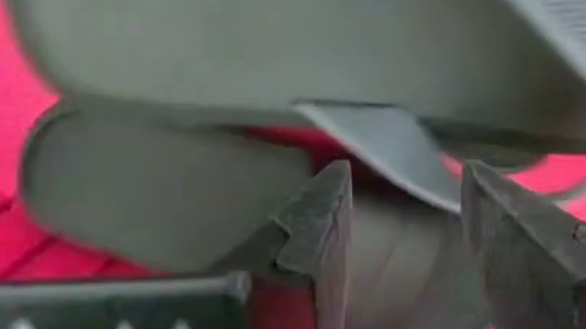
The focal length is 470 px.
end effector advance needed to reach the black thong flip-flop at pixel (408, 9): 56 mm
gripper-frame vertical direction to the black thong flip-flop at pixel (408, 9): up
